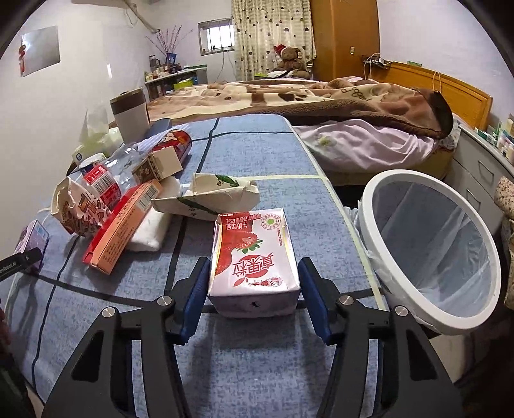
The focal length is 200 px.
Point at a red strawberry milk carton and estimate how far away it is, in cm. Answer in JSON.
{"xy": [254, 280], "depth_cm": 10.2}
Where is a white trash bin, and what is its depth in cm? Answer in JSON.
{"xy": [404, 215], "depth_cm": 25.6}
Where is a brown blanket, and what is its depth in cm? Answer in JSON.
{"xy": [195, 103], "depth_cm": 85.5}
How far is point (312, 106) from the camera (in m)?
0.526
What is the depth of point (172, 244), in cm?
17.1
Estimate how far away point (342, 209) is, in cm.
18.7
